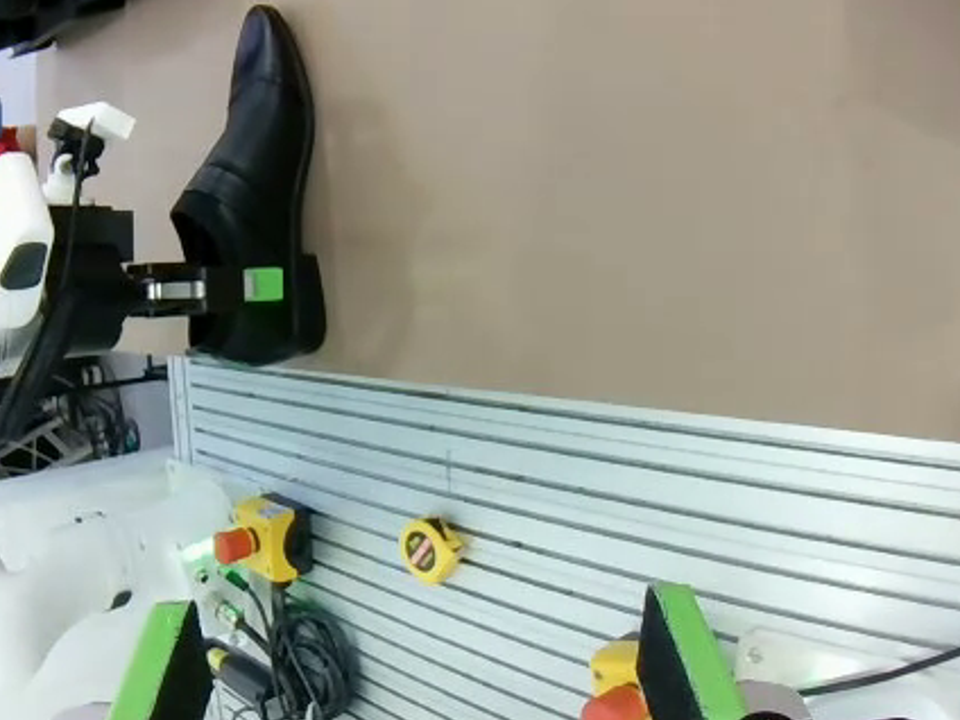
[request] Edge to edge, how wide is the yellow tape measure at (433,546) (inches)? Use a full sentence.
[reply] The yellow tape measure at (433,546) is approximately 2.4 in in width.
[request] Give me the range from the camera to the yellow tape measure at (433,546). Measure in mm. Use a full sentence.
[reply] Measured from the camera, the yellow tape measure at (433,546) is 739 mm away.
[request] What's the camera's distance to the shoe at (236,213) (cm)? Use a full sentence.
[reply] Looking through the camera, the shoe at (236,213) is about 55.6 cm away.
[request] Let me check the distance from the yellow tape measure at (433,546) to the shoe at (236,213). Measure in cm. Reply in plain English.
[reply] Straight-line distance, the yellow tape measure at (433,546) to the shoe at (236,213): 35.5 cm.
